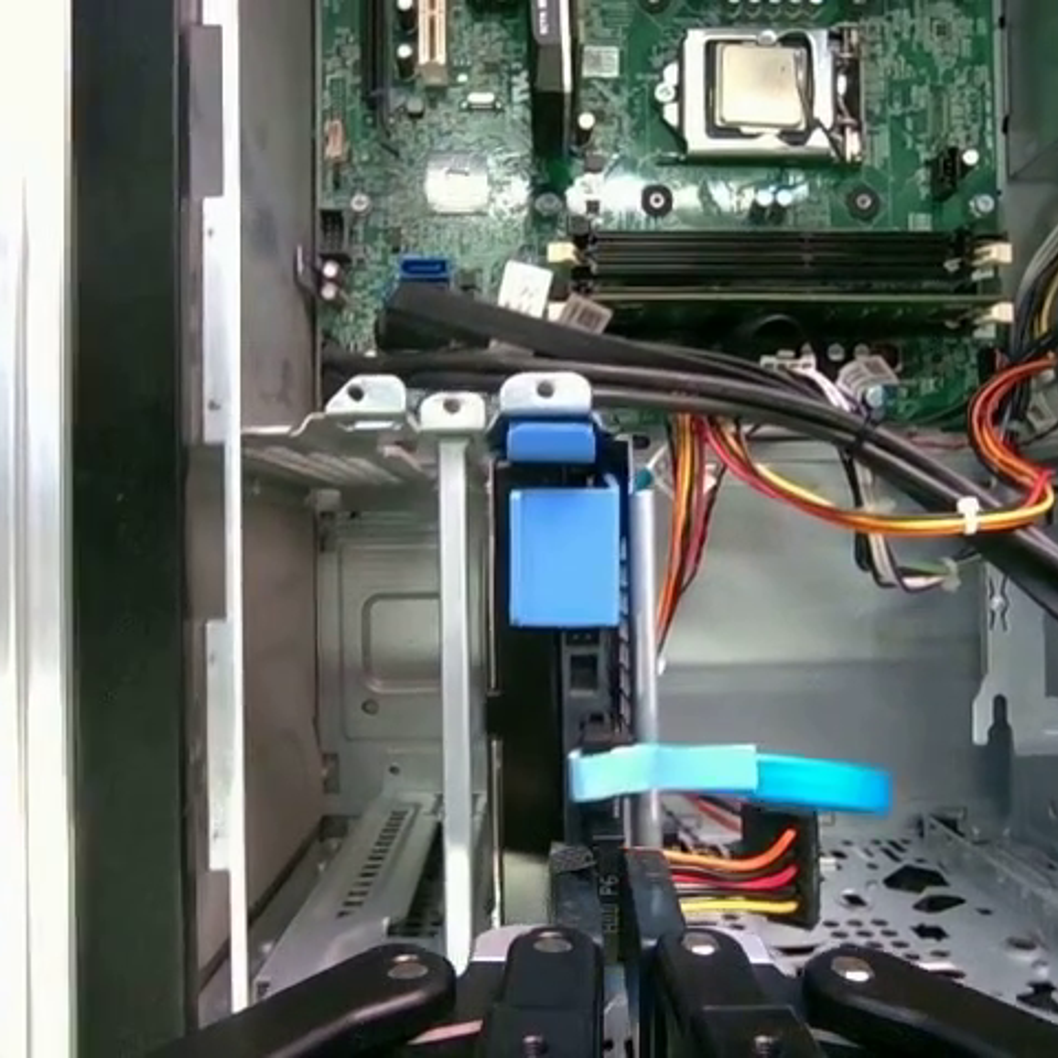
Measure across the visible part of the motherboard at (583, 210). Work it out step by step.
Actual size ≈ 24.0 cm
Endpoints: (318, 210), (997, 210)
Size in the image = 997 − 318 = 679 px
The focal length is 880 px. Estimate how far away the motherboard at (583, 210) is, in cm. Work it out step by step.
Depth = focal length × actual size ÷ size in the image = 880 × 24.0 ÷ 679 = 31.1 cm
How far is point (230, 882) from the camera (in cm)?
15.5
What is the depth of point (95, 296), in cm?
14.8
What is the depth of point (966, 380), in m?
0.313
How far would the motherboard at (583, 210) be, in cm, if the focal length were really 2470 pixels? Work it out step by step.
Depth = focal length × actual size ÷ size in the image = 2470 × 24.0 ÷ 679 = 87.3 cm
